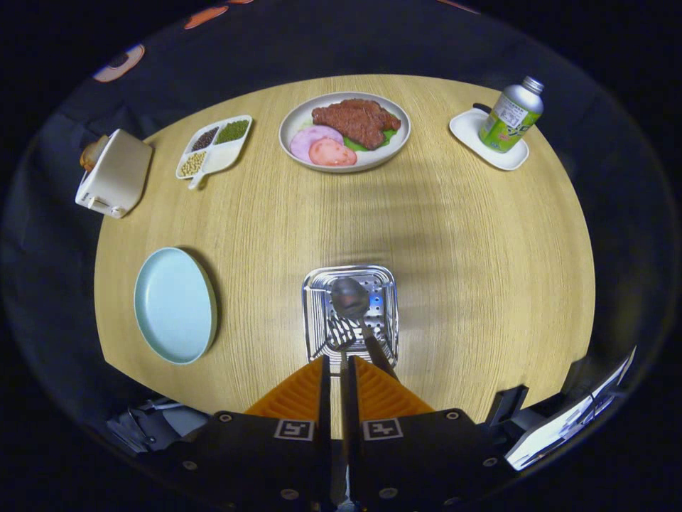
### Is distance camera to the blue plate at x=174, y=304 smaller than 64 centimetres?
yes

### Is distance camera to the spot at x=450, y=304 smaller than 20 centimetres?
no

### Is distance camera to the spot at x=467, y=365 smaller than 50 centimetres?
yes

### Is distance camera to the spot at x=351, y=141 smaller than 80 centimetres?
yes

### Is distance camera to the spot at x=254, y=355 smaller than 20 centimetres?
no

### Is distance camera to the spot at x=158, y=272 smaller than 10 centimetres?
no

